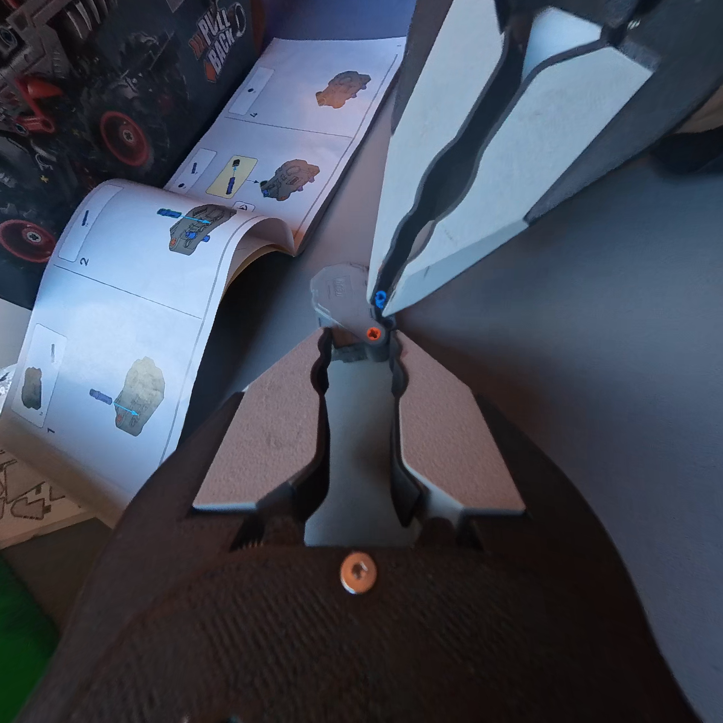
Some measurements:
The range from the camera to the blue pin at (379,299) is 14 cm.
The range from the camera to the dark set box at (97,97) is 17 cm.
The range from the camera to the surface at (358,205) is 20 cm.
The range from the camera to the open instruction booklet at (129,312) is 16 cm.
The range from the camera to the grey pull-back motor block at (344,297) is 15 cm.
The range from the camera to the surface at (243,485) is 7 cm.
